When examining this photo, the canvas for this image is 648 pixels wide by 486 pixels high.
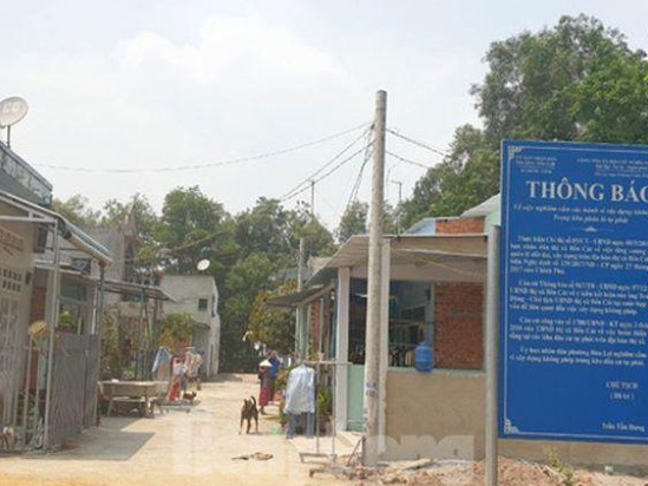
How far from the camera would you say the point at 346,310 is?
14.5 meters

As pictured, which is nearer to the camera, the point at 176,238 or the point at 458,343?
the point at 458,343

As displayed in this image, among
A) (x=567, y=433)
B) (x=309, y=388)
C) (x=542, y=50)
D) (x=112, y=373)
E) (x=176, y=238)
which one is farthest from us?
(x=176, y=238)

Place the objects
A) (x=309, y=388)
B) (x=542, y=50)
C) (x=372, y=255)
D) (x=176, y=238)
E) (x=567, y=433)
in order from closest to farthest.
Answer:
(x=567, y=433) < (x=372, y=255) < (x=309, y=388) < (x=542, y=50) < (x=176, y=238)

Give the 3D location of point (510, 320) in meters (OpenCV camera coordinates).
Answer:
(1.22, 0.51, 5.28)

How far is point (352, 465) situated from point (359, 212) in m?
38.3

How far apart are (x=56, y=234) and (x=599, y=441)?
903 cm

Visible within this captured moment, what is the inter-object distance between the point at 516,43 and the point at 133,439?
103ft

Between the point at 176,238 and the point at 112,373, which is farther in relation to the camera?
the point at 176,238

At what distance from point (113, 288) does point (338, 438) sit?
30.9 ft

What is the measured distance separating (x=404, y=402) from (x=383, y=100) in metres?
4.57

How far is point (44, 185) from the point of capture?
15.8 meters

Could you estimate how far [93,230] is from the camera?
3898 cm

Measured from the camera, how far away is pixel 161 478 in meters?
10.2

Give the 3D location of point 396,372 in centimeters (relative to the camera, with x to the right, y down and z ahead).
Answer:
(111, 199, 1240)

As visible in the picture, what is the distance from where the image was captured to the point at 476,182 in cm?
3325

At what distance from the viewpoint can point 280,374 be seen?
22.2 metres

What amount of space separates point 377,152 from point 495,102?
29.0 meters

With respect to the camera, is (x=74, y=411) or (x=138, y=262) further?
(x=138, y=262)

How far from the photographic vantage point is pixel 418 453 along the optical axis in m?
12.1

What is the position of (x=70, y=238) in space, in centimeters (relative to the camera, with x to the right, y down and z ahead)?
(-402, -7, 1269)

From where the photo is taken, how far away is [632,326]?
529 centimetres

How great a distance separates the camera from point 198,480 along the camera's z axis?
10.2 metres
